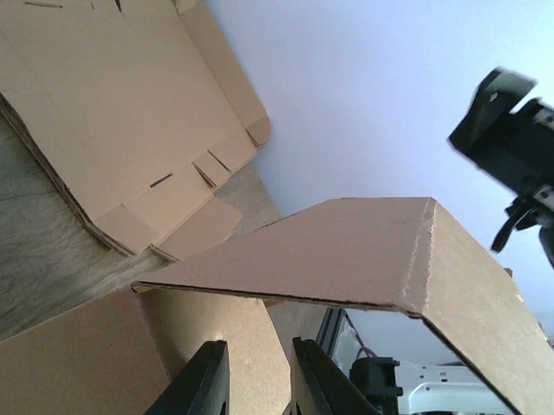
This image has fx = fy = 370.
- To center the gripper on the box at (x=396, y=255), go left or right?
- Right
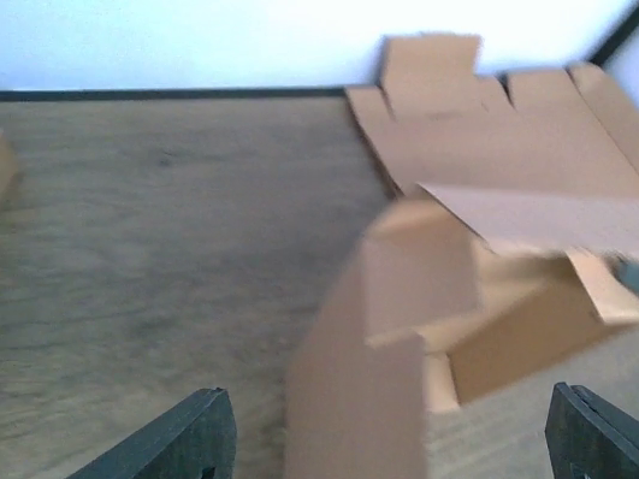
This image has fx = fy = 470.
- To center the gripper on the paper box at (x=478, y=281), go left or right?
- Right
